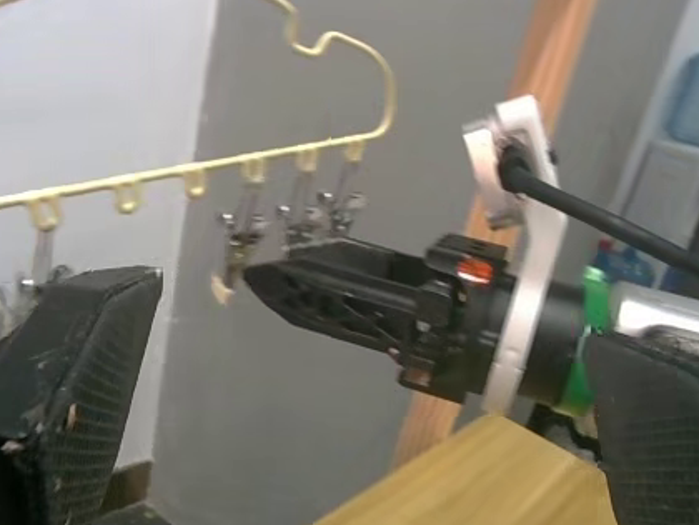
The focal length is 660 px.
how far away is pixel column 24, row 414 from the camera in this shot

61 mm

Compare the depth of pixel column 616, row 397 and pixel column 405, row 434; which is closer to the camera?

pixel column 616, row 397

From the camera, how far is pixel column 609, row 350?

103 mm

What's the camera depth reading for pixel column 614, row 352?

101 mm

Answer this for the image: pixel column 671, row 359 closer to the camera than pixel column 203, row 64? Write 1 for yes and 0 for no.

1

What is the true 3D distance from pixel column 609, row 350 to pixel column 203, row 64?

997 mm

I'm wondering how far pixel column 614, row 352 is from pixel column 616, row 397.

7 mm

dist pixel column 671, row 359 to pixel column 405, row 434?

608 mm

